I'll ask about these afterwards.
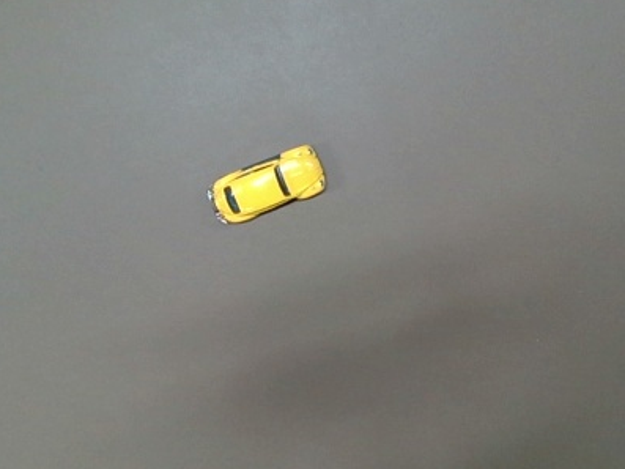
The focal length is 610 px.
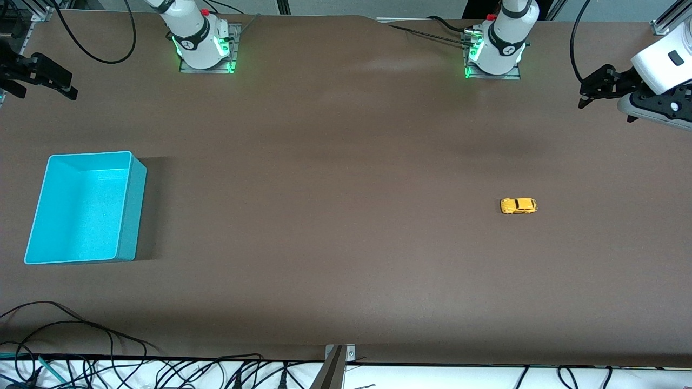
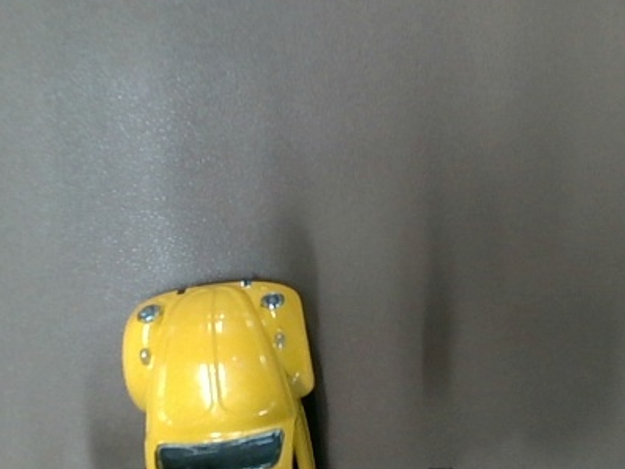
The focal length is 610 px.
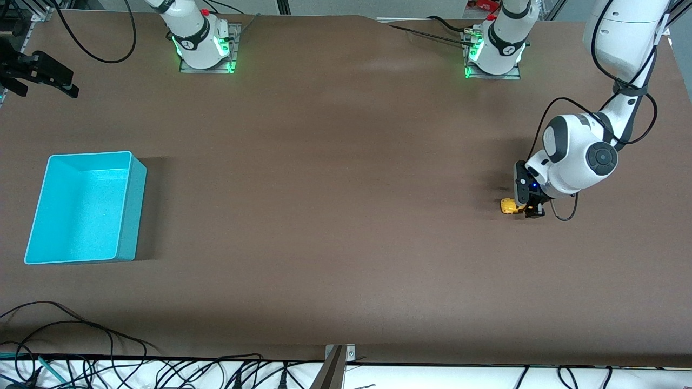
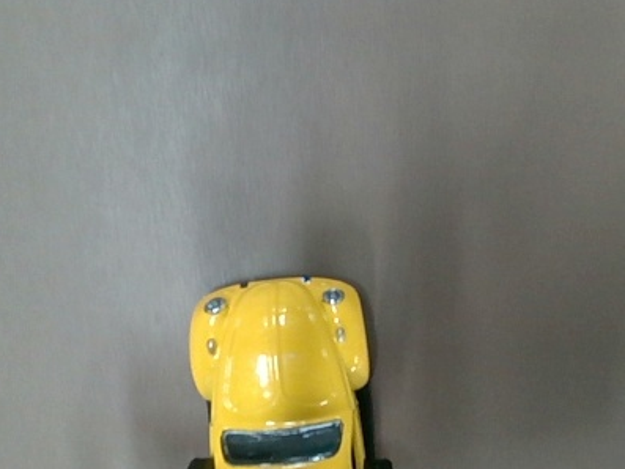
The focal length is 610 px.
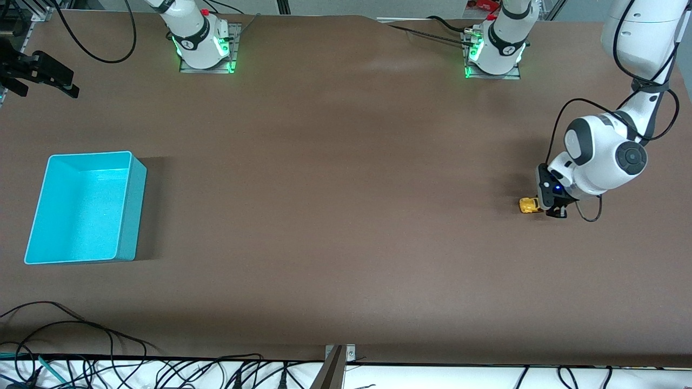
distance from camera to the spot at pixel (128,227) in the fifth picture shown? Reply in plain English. Close to 17.2 centimeters.
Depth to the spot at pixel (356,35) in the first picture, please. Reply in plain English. Around 56.5 centimeters.
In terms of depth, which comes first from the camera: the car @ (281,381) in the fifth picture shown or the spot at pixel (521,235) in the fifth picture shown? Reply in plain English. The car @ (281,381) in the fifth picture shown is the nearer one.
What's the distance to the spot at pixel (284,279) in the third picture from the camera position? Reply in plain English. Estimated at 16.8 centimeters.
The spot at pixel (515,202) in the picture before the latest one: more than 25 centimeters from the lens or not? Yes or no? No.
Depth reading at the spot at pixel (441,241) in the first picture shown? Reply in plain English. Somewhere near 59.6 centimeters.
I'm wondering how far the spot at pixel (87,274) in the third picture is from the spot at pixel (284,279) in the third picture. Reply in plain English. 5.3 centimeters
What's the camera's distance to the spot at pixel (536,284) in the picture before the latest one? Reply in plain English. About 17.2 centimeters.
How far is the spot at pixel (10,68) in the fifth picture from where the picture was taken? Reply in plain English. Somewhere near 17.1 centimeters.
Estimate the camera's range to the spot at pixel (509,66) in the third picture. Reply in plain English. Somewhere near 16.7 centimeters.
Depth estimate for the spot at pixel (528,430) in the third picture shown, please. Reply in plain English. It's roughly 16.9 centimeters from the lens.
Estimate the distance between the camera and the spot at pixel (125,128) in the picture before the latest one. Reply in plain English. Looks like 17.1 centimeters.
